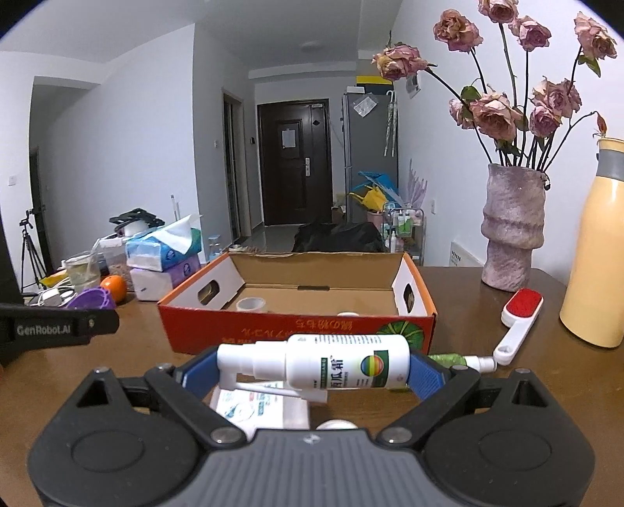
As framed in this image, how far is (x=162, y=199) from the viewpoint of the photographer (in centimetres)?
260.7

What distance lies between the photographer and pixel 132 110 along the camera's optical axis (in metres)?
2.25

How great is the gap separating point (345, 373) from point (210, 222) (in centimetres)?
312.7

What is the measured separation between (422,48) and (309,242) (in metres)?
1.62

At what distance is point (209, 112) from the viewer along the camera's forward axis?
104.62 inches

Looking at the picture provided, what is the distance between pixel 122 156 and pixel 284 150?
2673 mm

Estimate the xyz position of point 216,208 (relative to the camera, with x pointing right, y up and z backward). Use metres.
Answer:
(-1.105, 0.825, -3.112)

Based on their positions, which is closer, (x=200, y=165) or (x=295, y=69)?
(x=200, y=165)

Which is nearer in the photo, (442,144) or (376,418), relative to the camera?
(376,418)

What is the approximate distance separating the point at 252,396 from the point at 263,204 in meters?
4.83

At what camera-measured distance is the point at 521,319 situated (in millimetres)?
338

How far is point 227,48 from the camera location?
2.77 meters

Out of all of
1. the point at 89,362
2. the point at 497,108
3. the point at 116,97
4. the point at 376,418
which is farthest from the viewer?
the point at 116,97

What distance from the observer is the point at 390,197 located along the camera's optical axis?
2.42 metres

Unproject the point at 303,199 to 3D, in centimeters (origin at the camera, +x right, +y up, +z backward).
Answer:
(-16.9, 137.0, -471.5)

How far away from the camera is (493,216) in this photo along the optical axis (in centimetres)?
46.0

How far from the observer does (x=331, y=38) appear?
107.03 inches

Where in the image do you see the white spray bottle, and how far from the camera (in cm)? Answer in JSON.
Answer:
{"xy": [332, 367], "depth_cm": 12.3}

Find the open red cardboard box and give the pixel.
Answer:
(295, 328)
